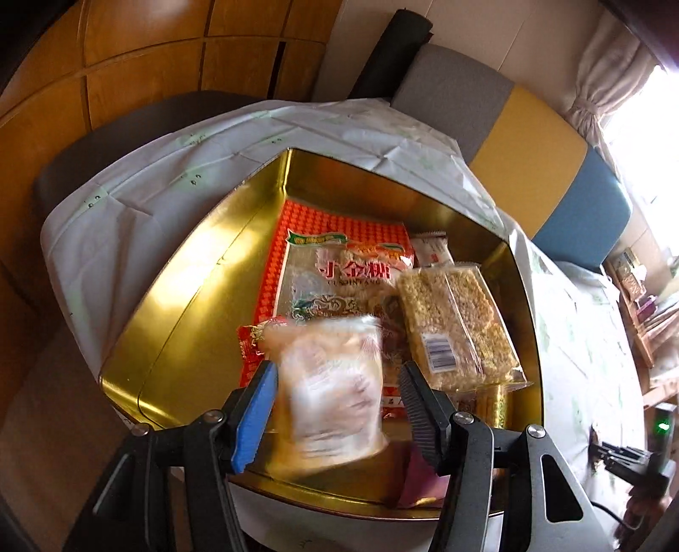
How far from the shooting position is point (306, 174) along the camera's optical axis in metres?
0.256

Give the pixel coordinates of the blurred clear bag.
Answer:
[333, 386]

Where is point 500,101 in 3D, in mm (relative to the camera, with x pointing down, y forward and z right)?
(-692, 591, 578)

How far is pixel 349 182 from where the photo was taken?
255 millimetres

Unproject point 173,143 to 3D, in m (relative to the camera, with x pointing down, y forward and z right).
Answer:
(-0.228, 0.282, -0.245)

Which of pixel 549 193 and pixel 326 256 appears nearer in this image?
pixel 326 256

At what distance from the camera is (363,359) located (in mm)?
128

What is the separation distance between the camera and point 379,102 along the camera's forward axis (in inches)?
28.39

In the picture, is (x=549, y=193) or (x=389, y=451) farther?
(x=549, y=193)

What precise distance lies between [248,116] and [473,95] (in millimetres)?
795

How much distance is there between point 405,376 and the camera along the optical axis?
10.5 centimetres

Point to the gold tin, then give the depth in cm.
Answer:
[191,297], 17.1 cm

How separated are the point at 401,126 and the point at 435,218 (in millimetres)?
480

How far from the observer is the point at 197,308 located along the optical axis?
6.69 inches

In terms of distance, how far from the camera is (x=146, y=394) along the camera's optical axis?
126 millimetres

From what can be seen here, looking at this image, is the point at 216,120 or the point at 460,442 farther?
the point at 216,120

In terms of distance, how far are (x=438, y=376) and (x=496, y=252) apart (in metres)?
0.202

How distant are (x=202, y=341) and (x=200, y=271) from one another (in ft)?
0.172

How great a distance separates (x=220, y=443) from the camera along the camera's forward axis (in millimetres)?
65
